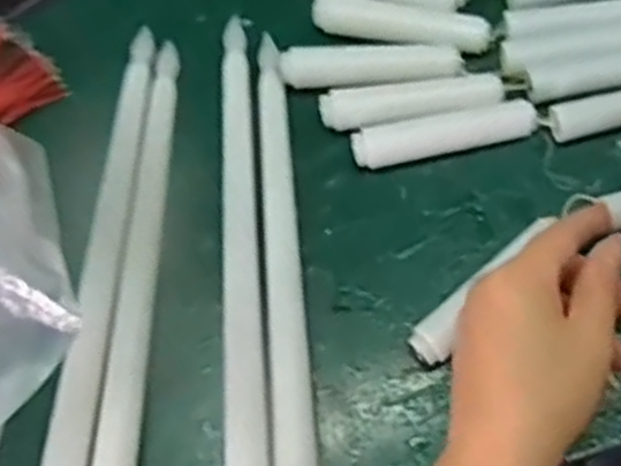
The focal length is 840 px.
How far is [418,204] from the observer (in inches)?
16.53

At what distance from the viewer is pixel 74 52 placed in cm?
47.5

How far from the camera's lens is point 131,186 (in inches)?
17.07

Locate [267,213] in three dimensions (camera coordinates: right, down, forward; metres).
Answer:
(-0.019, -0.008, 0.421)

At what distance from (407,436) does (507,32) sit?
0.210 metres

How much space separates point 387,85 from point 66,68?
17.3cm

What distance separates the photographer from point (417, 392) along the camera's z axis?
385 millimetres

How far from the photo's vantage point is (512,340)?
329 millimetres

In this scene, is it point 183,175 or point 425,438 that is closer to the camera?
point 425,438

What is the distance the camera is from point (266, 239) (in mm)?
415

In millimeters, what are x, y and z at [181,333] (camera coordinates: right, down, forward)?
(-61, 50, 414)

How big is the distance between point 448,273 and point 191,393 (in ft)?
0.447

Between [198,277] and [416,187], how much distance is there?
0.383 feet

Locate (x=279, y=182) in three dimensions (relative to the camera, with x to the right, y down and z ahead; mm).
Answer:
(-14, -24, 426)

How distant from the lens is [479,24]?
0.436m

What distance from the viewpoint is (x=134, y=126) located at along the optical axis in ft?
1.446

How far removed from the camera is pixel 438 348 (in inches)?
14.93

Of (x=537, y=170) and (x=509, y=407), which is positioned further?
(x=537, y=170)

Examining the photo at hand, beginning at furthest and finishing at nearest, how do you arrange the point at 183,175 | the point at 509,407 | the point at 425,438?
the point at 183,175 > the point at 425,438 > the point at 509,407

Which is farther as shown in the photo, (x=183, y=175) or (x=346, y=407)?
(x=183, y=175)

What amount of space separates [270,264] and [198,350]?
0.054m

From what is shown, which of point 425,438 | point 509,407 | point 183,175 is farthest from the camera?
point 183,175

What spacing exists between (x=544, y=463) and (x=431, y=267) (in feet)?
0.398
